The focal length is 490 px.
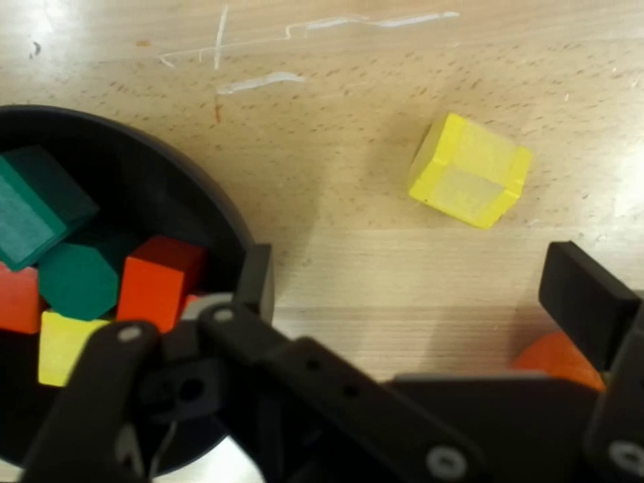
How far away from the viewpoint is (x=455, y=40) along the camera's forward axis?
22.3 centimetres

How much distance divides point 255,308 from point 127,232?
15.9 cm

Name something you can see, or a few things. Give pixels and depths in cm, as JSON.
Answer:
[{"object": "loose yellow block", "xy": [469, 172], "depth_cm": 20.0}, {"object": "green block", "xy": [10, 207], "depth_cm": 21.1}]

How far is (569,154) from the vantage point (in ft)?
0.773

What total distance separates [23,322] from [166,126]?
116mm

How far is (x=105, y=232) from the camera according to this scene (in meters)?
0.244

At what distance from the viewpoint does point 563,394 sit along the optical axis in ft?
0.293

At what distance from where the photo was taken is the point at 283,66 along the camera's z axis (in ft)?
0.762

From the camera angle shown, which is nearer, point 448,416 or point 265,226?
point 448,416

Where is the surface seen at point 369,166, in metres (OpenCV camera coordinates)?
(0.023, -0.037, 0.244)

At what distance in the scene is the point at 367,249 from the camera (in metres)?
0.257

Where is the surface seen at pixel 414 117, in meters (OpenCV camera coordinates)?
(0.044, -0.060, 0.235)

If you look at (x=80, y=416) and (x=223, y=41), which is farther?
(x=223, y=41)

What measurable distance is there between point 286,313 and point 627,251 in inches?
7.07

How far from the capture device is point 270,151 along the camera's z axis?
0.803ft

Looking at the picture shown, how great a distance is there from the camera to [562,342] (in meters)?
0.231

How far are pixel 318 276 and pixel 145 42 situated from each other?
0.465 feet

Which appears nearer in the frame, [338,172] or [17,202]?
[17,202]
